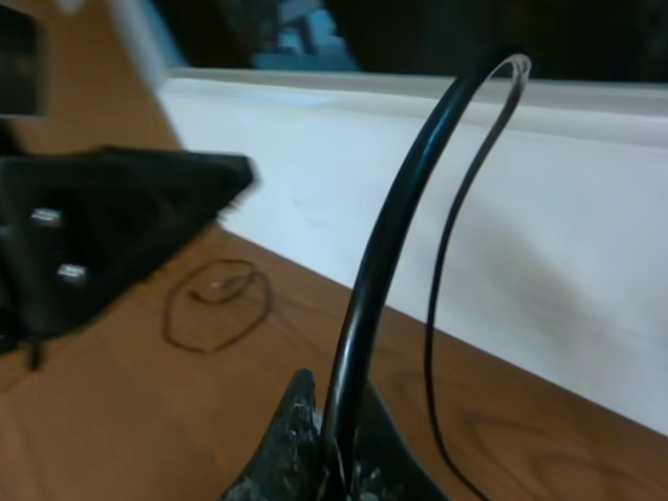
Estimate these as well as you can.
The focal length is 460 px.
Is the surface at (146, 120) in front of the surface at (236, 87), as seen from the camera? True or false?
False.

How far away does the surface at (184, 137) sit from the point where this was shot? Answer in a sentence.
I'd estimate 95.0 cm.

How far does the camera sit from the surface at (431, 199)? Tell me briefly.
About 55.8 cm from the camera.

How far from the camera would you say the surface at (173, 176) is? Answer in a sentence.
It's roughly 17.2 cm from the lens.

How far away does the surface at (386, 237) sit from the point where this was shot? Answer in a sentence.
Its depth is about 7.8 cm.

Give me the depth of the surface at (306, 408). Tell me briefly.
Around 7.5 cm.

